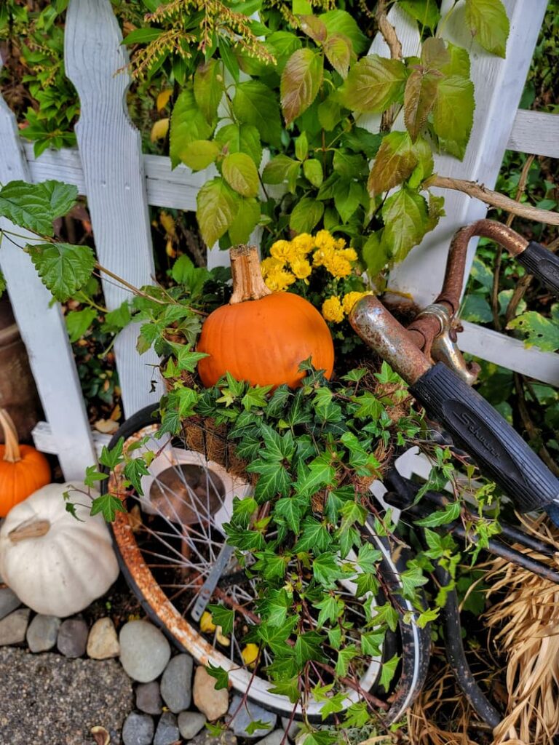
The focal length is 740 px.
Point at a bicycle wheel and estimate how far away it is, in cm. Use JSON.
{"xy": [212, 569], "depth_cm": 119.0}
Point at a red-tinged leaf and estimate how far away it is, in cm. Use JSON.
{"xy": [300, 83], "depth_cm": 81.9}
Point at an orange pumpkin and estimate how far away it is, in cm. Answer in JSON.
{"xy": [261, 331], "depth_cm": 80.9}
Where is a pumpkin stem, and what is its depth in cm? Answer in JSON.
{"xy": [247, 275], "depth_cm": 83.8}
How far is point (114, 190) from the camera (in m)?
1.073
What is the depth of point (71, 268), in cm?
83.6
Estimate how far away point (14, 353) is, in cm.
138.5
